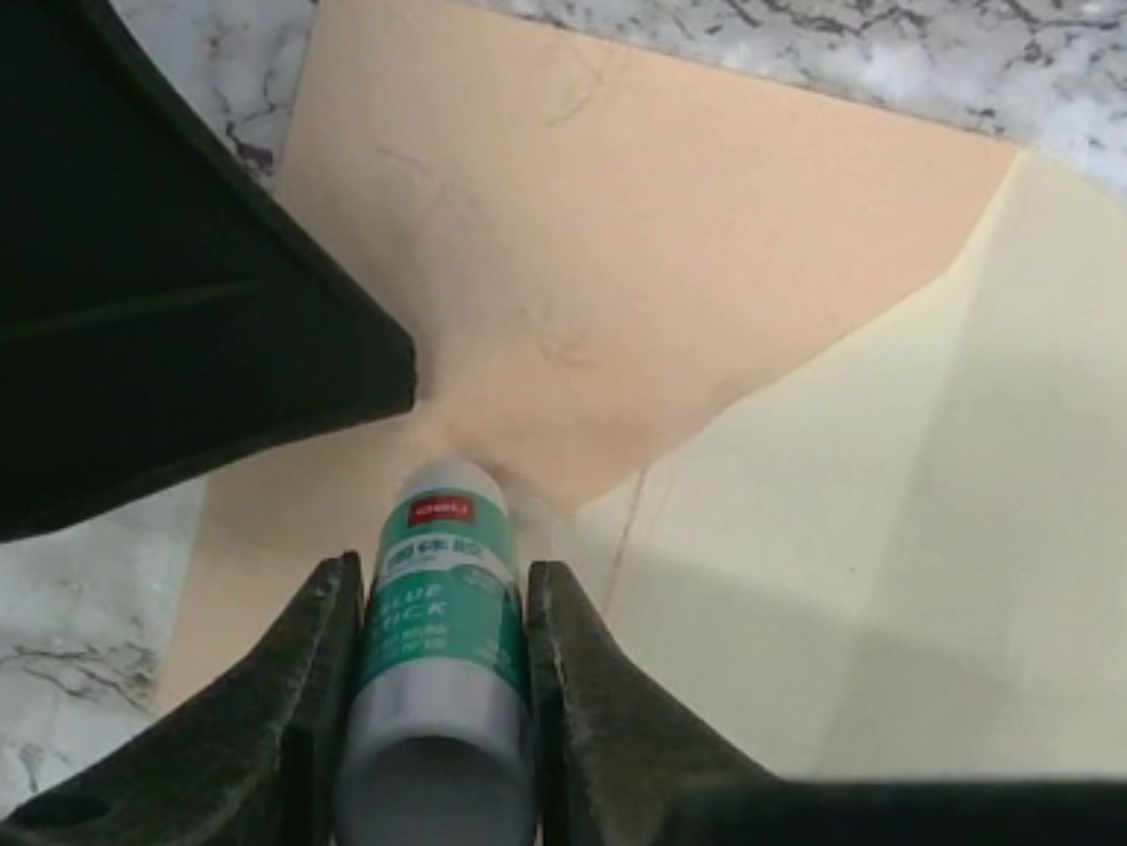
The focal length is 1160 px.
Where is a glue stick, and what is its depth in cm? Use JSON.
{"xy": [432, 791], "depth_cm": 10.4}
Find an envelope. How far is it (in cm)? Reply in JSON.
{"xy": [805, 365], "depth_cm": 18.3}
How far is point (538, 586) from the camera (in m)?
0.137
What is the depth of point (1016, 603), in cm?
18.4
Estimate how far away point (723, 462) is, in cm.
18.7
